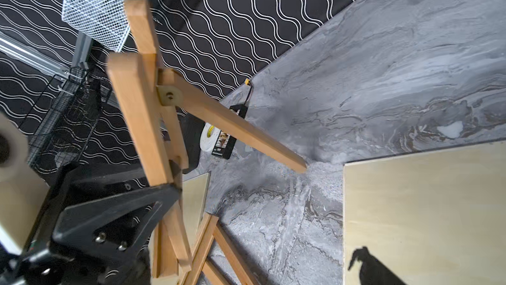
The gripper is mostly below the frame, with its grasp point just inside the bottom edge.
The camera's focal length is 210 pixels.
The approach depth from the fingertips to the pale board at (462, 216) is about 9.6 cm.
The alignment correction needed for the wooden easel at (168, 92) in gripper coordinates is 7.6 cm left and 4.4 cm up.
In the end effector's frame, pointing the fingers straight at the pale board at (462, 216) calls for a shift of 19.8 cm right and 6.1 cm down.
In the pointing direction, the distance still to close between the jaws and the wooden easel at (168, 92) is 11.9 cm.
